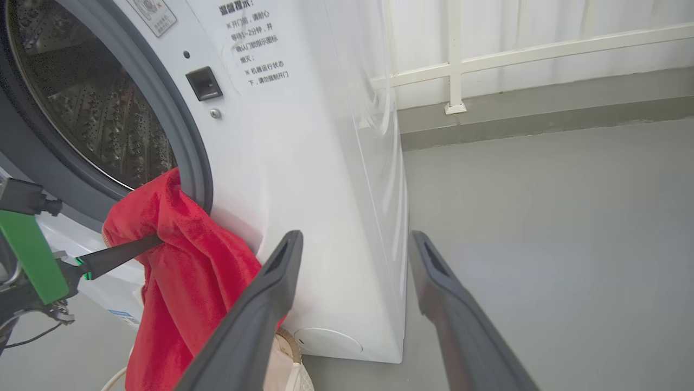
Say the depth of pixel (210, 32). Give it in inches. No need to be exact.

That's 6 in.

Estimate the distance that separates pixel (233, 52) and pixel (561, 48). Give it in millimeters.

Close to 967 mm.

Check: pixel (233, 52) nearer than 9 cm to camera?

No.

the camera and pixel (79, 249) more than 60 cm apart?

No.

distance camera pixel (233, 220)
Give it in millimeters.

Around 278 mm.

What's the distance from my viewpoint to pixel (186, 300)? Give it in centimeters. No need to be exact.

Its depth is about 25 cm.

